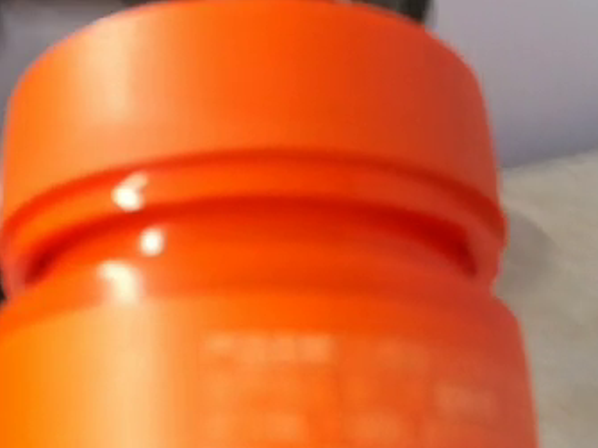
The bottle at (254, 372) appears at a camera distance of 59 millimetres.
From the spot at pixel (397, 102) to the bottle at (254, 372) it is 27 millimetres.
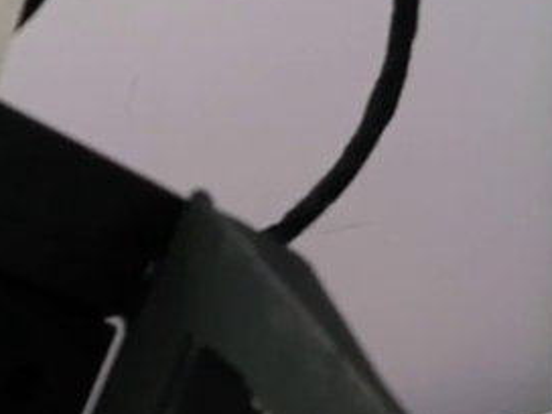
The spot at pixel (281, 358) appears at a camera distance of 119 millimetres.
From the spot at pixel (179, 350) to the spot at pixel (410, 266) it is 732 millimetres.
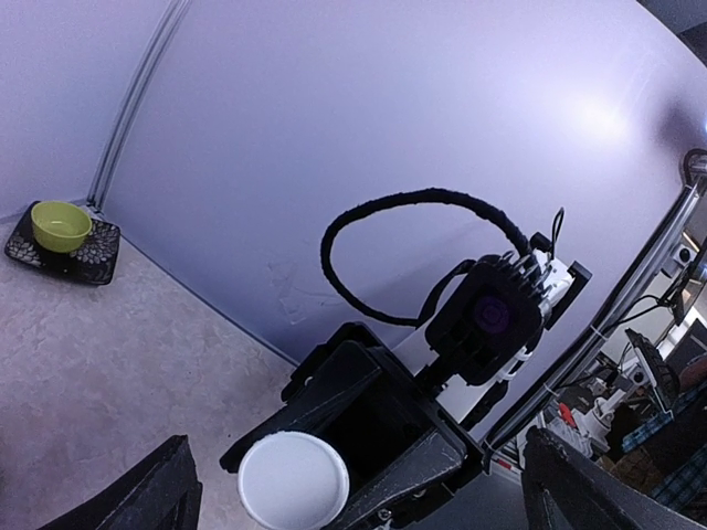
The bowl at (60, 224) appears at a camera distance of 550 millimetres.
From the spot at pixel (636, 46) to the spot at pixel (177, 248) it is 987 millimetres.
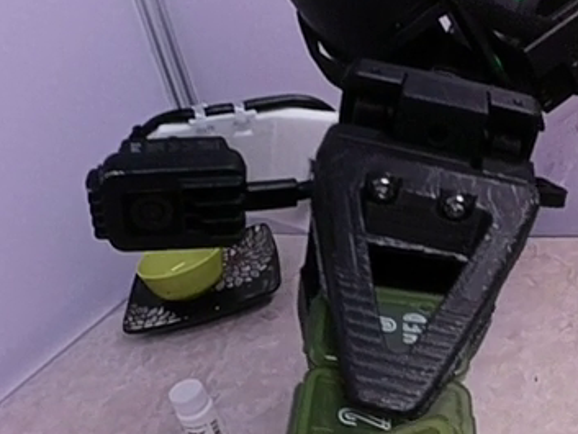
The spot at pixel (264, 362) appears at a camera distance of 552 millimetres.
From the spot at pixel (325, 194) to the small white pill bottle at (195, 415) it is 341 millimetres.
